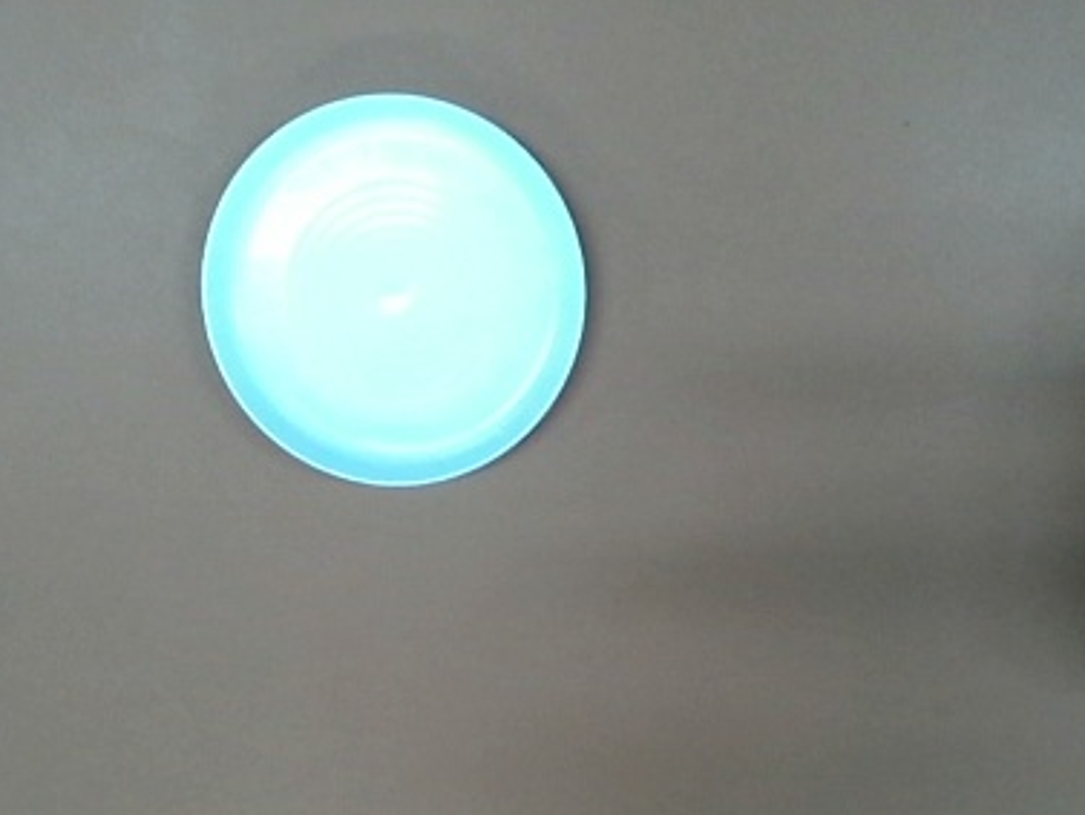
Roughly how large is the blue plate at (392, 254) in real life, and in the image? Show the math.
True size ≈ 18.5 cm
Opposite edges: (394, 96), (394, 485)
Size in the image = 485 - 96 = 389 px
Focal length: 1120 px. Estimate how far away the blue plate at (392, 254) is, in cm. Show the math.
Depth = focal length * true size / size in the image = 1120 * 18.5 / 389 = 53.3 cm
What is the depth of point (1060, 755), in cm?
60.1
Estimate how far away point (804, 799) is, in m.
0.61
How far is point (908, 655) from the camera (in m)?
0.59
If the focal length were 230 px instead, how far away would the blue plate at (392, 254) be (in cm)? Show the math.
Depth = focal length * true size / size in the image = 230 * 18.5 / 389 = 10.9 cm
